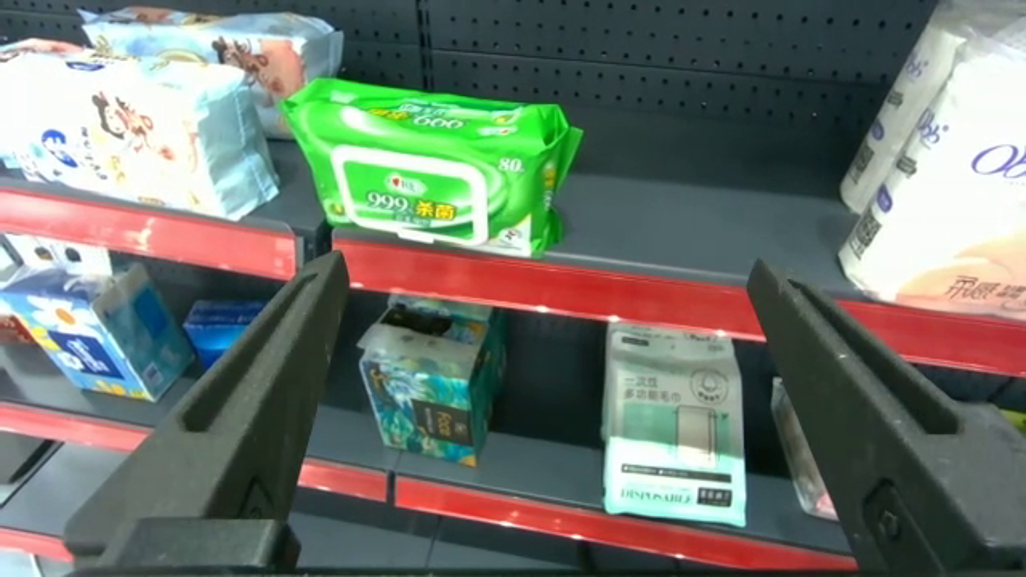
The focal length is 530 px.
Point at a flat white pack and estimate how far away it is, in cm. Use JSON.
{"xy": [674, 419], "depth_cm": 69.3}
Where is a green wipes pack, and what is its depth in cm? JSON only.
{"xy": [430, 161], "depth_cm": 35.5}
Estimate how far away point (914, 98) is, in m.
0.391
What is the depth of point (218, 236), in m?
0.438
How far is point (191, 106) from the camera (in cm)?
38.0
